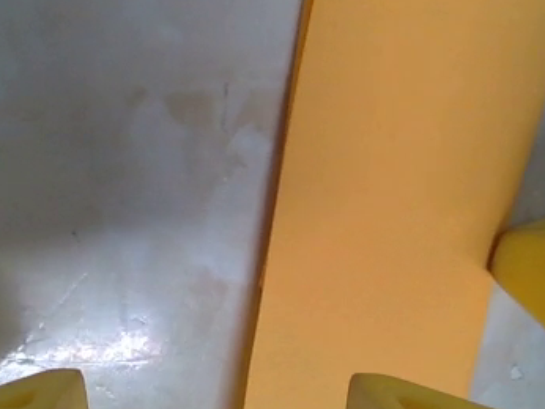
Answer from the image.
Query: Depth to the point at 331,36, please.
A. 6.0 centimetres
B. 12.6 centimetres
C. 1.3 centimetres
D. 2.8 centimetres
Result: B
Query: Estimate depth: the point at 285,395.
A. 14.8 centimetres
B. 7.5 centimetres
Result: A
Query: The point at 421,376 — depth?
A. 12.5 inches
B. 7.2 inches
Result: B
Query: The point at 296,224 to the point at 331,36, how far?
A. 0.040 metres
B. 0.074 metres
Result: A
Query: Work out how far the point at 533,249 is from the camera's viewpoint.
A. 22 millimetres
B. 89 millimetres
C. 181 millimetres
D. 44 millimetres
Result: C
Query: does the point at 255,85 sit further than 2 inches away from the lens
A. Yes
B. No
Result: A
